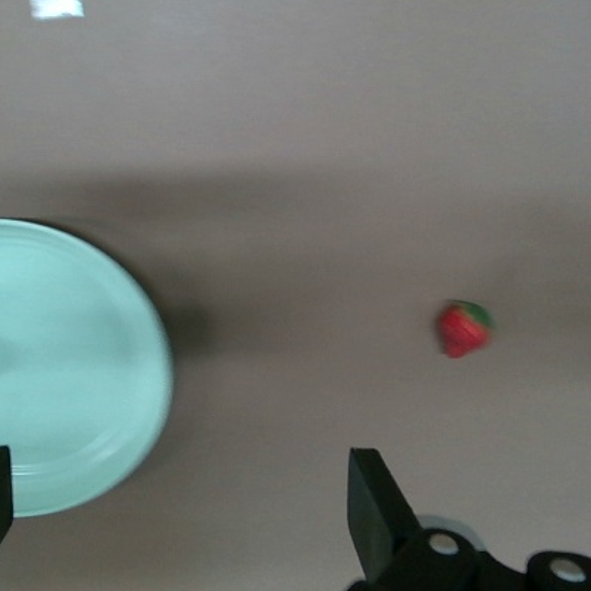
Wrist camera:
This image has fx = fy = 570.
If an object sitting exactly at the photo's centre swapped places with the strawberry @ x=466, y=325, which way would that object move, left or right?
Right.

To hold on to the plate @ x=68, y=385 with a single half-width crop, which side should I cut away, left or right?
Right.

